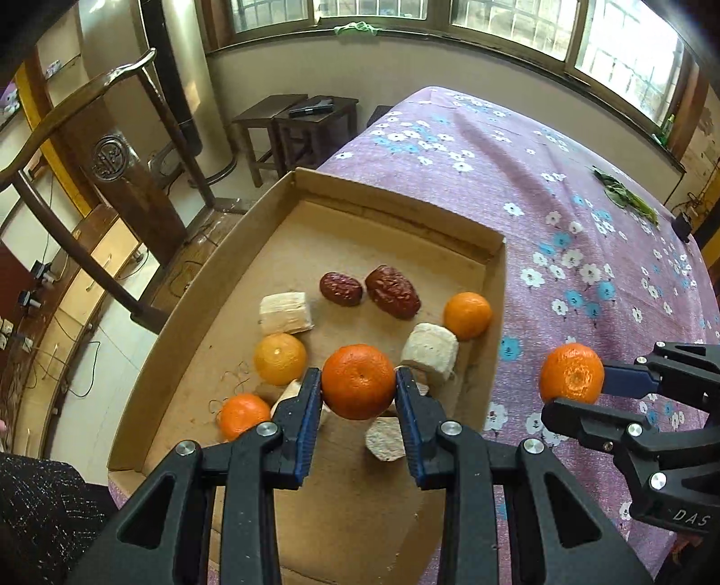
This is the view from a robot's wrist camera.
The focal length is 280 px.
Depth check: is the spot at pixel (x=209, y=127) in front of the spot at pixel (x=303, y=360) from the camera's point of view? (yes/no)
No.
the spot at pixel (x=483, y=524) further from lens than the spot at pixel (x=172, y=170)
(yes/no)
No.
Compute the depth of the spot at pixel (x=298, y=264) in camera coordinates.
It's about 22.6 centimetres away.
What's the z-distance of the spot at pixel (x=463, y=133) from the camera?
Approximately 37.6 centimetres.
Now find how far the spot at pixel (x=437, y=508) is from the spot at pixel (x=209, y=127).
Best guess: 194.0 centimetres.
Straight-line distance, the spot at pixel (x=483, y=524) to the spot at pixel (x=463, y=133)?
Just about 49.4 centimetres.
